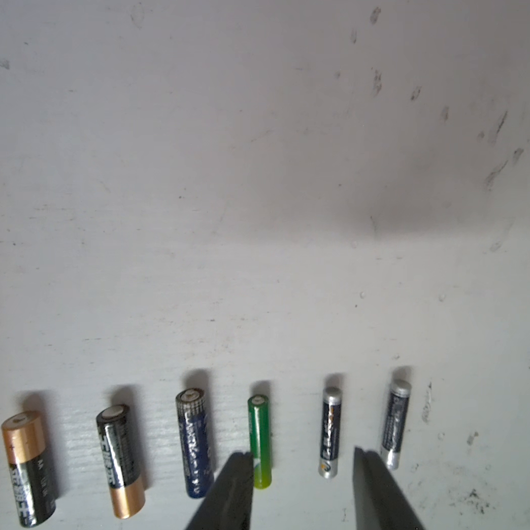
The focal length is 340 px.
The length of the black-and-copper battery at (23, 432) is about 50mm.
